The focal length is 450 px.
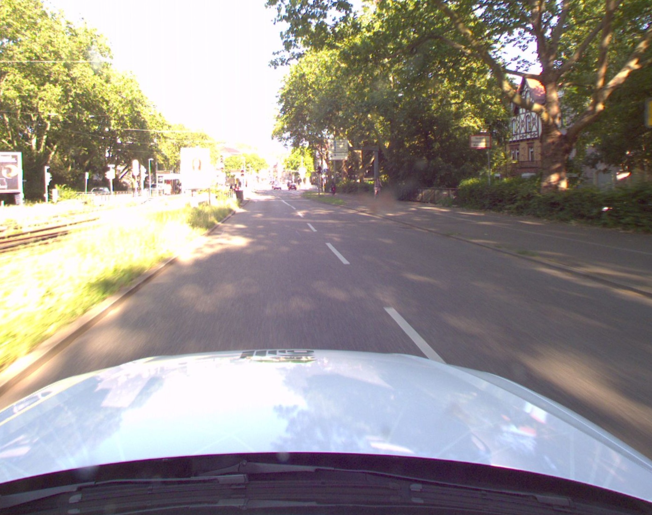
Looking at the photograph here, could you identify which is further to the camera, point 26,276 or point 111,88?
point 111,88

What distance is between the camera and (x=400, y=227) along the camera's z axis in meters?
16.3

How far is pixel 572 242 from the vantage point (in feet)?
37.3

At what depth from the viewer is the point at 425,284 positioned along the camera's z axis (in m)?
7.11

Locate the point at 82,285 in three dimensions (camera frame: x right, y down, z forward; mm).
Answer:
(-3339, 385, 5942)

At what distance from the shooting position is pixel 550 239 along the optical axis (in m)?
11.8

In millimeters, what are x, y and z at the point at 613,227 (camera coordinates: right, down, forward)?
(7940, -952, 13742)

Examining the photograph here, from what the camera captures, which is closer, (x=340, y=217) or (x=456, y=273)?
(x=456, y=273)

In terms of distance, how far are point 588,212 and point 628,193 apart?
1.73 m

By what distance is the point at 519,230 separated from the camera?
13930mm

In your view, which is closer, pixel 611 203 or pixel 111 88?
pixel 611 203

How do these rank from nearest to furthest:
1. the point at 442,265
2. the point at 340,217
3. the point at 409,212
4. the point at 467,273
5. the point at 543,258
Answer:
the point at 467,273 < the point at 442,265 < the point at 543,258 < the point at 340,217 < the point at 409,212

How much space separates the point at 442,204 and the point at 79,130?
45604 mm

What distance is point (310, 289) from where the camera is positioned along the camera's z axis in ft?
21.9

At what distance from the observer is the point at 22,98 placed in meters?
34.6

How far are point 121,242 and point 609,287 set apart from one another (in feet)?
26.8

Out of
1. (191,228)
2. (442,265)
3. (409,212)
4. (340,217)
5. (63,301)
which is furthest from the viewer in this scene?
(409,212)

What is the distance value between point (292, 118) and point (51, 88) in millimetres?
26949

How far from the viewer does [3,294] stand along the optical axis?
553 cm

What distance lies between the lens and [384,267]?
8.40 meters

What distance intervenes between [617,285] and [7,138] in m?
55.4

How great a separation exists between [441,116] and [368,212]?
32.8ft

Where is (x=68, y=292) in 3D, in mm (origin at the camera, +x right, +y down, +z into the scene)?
(-3347, 456, 5619)
